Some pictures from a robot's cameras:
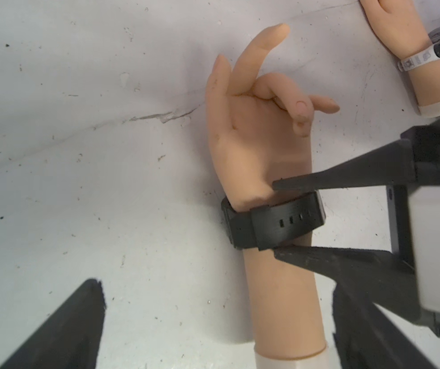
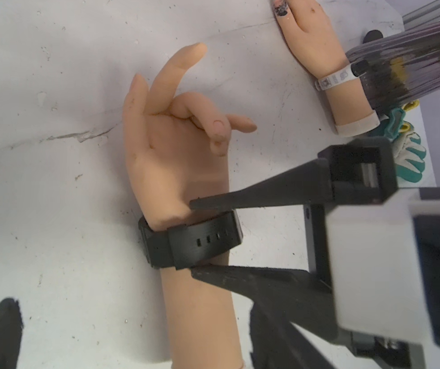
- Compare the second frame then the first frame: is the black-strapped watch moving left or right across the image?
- right
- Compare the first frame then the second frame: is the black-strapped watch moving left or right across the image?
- left
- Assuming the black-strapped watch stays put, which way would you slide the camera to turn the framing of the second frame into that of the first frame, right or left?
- left
